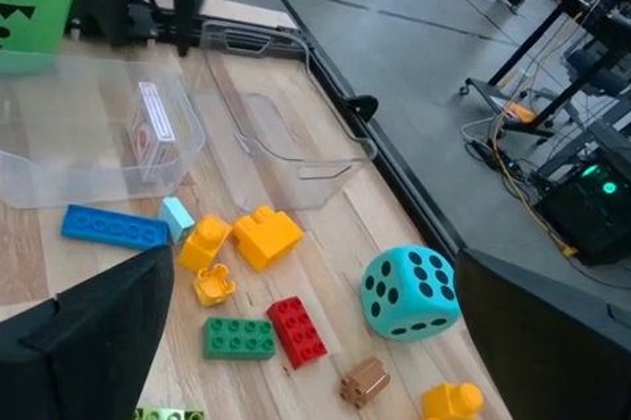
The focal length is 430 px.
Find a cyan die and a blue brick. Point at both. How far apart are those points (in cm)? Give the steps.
Cyan die: at (410, 302), depth ≈ 44.2 cm
Blue brick: at (94, 224), depth ≈ 42.0 cm
Difference in the image plane ≈ 32.5 cm
Depth difference = 44.2 - 42.0 = 2.2 cm
Total distance = √(difference in the image plane² + depth difference²) = √(32.5² + 2.2²) = 32.6 cm
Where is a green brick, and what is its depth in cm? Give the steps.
Pixel: (239, 337)
Opposite edges: (205, 337), (274, 340)
Apparent size = √((274 - 205)² + (340 - 337)²) = 69 px
Real size ≈ 6.5 cm
Depth = focal length × real size / apparent size = 430 × 6.5 / 69 = 40.5 cm
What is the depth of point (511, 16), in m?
5.703
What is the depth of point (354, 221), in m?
0.600
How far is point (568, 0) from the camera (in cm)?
310.3
